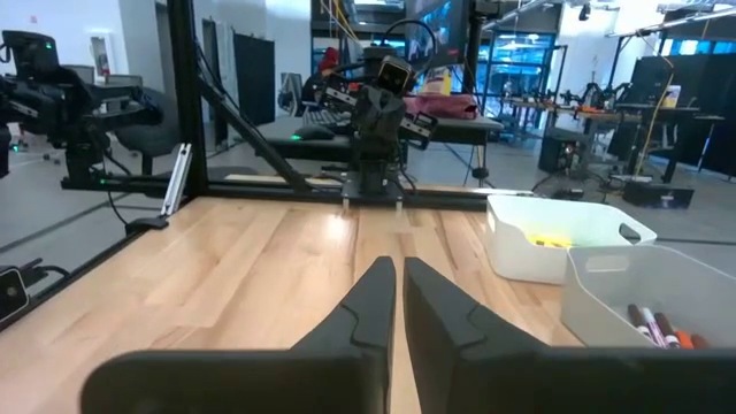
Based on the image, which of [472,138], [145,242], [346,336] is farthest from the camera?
[472,138]

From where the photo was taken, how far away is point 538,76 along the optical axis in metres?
5.004

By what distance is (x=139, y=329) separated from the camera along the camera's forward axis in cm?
36.5

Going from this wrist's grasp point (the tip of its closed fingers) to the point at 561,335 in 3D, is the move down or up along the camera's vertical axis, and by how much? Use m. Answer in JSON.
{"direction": "down", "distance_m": 0.116}

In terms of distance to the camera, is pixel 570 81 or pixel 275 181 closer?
pixel 275 181

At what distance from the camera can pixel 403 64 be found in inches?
22.70

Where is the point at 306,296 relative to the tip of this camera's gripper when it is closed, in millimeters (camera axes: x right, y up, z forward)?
(-79, -84, 330)

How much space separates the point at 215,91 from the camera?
2.294 ft

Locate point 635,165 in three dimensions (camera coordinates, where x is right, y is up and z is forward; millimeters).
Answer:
(3045, 495, 4151)

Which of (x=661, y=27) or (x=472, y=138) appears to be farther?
(x=661, y=27)

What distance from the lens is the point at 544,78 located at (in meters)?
4.948

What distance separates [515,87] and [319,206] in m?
5.148

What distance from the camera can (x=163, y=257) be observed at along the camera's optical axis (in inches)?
20.08

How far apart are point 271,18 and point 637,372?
6089mm

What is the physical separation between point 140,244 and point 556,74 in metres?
5.578

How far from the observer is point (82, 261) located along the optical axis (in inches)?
19.21

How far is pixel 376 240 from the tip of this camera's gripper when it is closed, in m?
0.490

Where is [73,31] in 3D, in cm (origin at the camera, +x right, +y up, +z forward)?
(-326.1, 198.3, 412.3)

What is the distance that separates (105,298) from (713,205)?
523.3 cm

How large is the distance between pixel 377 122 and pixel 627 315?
0.396 meters

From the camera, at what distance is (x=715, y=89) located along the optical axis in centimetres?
393.1

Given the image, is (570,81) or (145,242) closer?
(145,242)

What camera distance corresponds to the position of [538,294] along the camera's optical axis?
0.467 m

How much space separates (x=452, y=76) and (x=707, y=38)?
4.924 meters

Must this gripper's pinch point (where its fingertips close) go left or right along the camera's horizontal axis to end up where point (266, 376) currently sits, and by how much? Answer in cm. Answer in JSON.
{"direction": "left", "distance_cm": 2.0}

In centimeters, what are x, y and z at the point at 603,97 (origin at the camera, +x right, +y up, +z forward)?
(290.2, 136.1, 449.2)

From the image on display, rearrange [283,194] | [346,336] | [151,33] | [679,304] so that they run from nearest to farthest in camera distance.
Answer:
[346,336] → [679,304] → [283,194] → [151,33]
